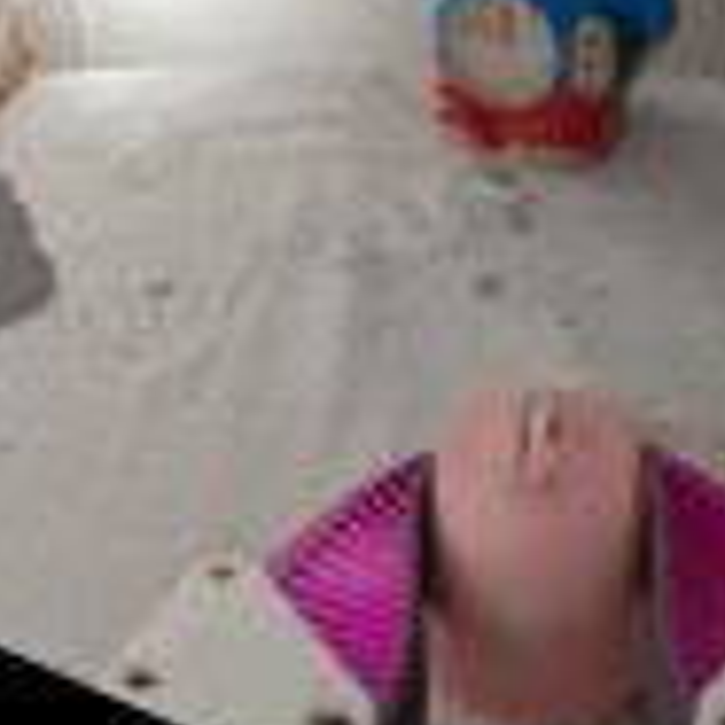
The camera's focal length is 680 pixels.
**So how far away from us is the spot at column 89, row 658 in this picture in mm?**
~194 mm

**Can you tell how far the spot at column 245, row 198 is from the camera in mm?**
~354 mm

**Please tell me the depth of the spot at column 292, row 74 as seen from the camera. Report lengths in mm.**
~452 mm

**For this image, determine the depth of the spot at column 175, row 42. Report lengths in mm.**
~714 mm

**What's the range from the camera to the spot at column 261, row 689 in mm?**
~84 mm

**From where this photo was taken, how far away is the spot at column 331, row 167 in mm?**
~365 mm

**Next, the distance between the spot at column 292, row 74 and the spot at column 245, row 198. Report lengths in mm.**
~151 mm

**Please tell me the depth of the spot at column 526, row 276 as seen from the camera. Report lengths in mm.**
~291 mm

